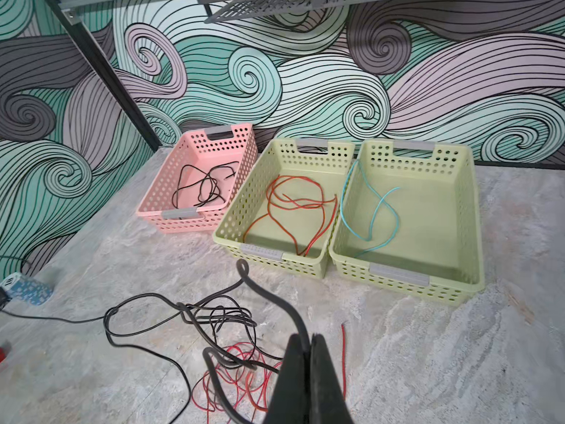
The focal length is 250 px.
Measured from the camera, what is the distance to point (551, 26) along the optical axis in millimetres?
354

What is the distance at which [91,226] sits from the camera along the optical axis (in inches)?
27.75

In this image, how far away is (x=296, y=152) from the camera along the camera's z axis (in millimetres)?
608

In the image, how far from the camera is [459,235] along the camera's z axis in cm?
41.4

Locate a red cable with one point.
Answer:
(343, 352)

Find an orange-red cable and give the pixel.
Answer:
(303, 205)

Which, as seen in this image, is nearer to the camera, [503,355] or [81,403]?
[503,355]

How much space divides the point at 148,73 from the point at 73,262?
1.638 feet

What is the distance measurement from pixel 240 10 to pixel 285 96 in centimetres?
26.4

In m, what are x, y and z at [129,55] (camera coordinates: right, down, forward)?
(-0.410, -0.398, 0.712)

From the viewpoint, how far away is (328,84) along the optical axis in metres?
0.567

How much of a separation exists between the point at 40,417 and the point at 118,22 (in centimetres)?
77.1

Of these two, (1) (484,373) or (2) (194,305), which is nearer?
(1) (484,373)

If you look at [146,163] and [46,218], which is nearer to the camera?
[46,218]

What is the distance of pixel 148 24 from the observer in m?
0.626

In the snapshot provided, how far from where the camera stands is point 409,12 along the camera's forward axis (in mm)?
418

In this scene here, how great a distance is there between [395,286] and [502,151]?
42.8 cm

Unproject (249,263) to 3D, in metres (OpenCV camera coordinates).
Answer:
(-0.061, 0.096, 0.505)

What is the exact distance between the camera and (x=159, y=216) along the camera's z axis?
562 millimetres

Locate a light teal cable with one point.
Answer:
(345, 204)
